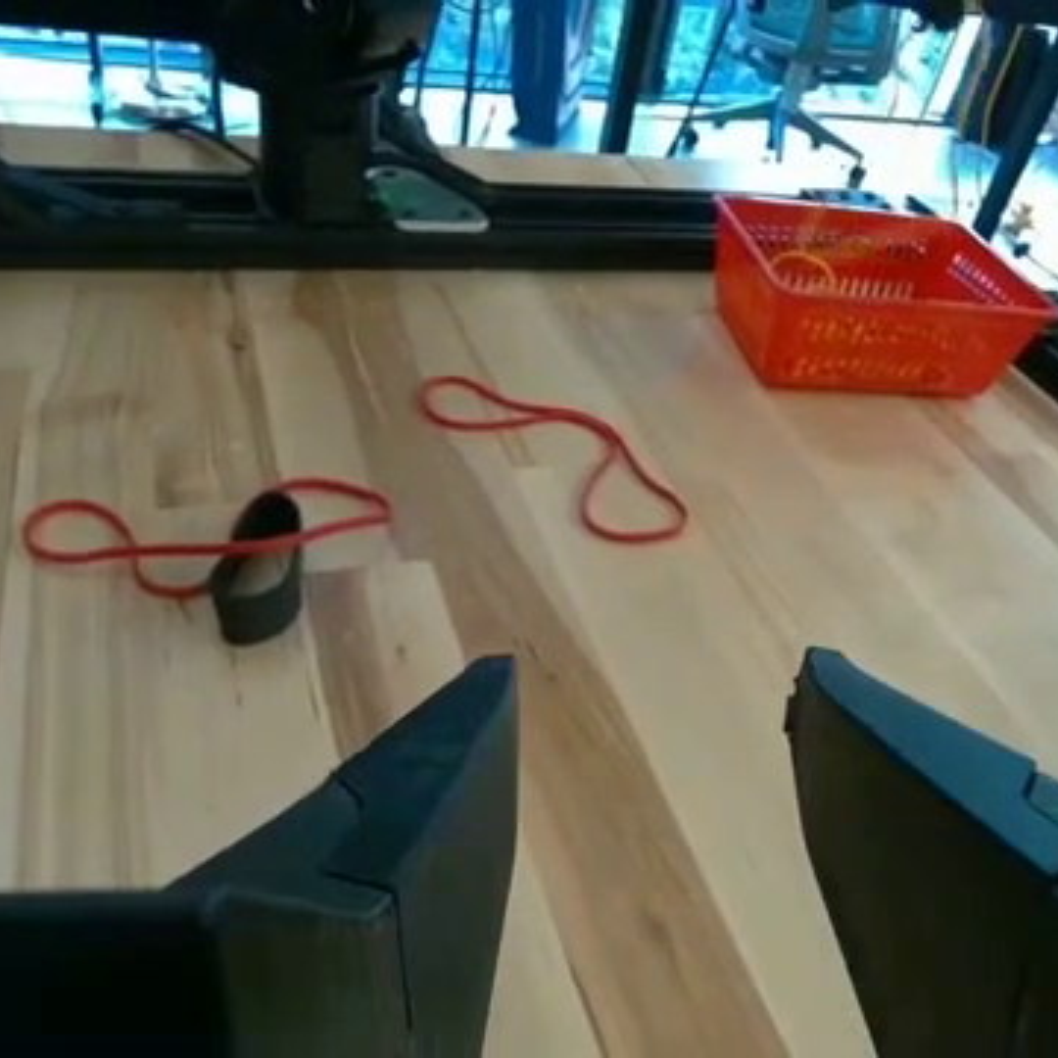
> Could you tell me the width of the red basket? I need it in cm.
approximately 16.4 cm
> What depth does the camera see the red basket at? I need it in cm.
approximately 44.1 cm
